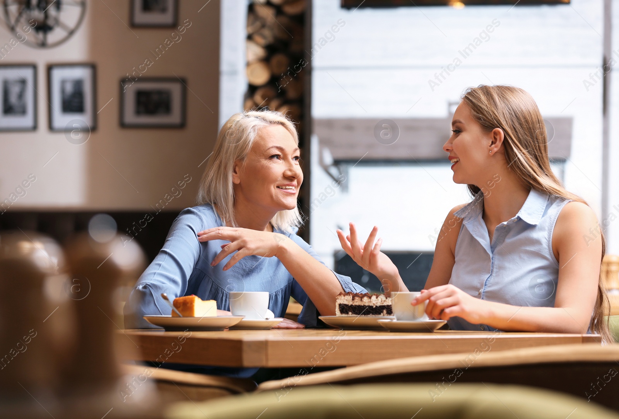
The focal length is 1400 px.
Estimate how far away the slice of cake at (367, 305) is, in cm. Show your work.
Endpoints: (335, 303), (391, 303)
Real size ≈ 13.9 cm
Apparent size = 391 - 335 = 56 px
Depth = focal length · real size / apparent size = 1400 · 13.9 / 56 = 347.5 cm
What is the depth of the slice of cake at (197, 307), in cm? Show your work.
Endpoints: (174, 306), (216, 305)
Real size ≈ 10.0 cm
Apparent size = √((216 - 174)² + (306 - 305)²) = 42 px
Depth = focal length · real size / apparent size = 1400 · 10.0 / 42 = 333.3 cm
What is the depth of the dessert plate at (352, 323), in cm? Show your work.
Endpoints: (318, 318), (395, 318)
Real size ≈ 18.6 cm
Apparent size = 395 - 318 = 77 px
Depth = focal length · real size / apparent size = 1400 · 18.6 / 77 = 338.2 cm
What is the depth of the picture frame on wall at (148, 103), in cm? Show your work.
Endpoints: (120, 103), (185, 103)
Real size ≈ 38.0 cm
Apparent size = 185 - 120 = 65 px
Depth = focal length · real size / apparent size = 1400 · 38.0 / 65 = 818.5 cm
